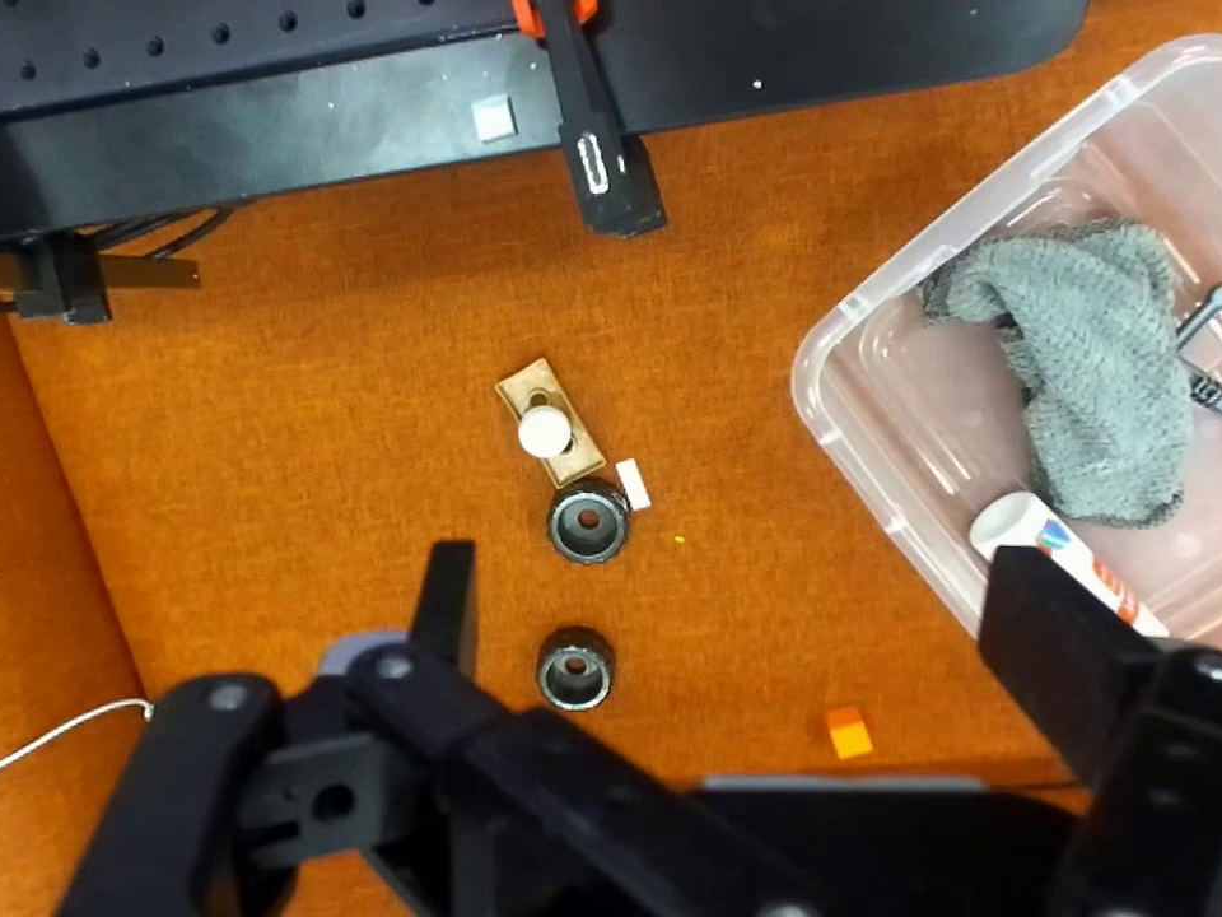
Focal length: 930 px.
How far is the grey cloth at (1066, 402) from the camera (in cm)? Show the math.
Actual span ≈ 19.2 cm
Opposite edges: (1038, 234), (1086, 518)
Apparent span = sqrt((1086 - 1038)^2 + (518 - 234)^2) = 288 px
Depth = focal length * actual span / apparent span = 930 * 19.2 / 288 = 62.0 cm
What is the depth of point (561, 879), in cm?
8.3
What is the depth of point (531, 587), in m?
0.720
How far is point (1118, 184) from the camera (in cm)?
58.2
